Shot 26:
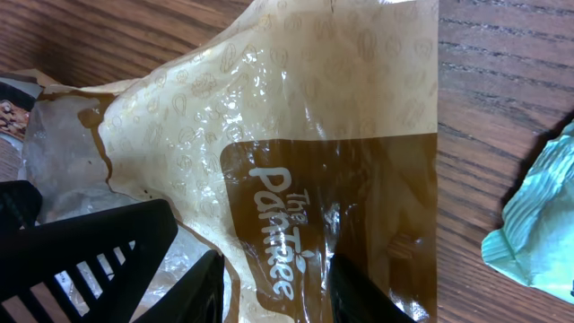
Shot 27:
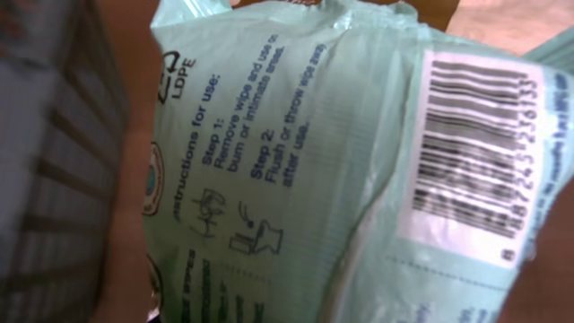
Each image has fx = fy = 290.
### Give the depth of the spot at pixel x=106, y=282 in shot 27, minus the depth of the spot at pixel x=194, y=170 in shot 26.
0.259 m

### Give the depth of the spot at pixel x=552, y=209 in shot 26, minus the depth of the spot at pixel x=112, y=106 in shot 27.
-0.237 m

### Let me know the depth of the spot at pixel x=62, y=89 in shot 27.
approximately 0.232 m

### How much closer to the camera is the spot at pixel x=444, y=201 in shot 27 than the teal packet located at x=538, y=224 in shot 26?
0.039 m

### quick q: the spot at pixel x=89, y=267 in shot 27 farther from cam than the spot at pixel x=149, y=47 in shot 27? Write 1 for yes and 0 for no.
0

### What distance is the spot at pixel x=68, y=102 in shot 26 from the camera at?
approximately 0.130 m

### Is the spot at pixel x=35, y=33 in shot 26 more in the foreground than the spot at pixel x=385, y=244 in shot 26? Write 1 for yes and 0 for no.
0

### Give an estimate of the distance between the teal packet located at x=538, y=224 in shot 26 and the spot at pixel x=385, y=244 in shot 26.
approximately 0.050 m

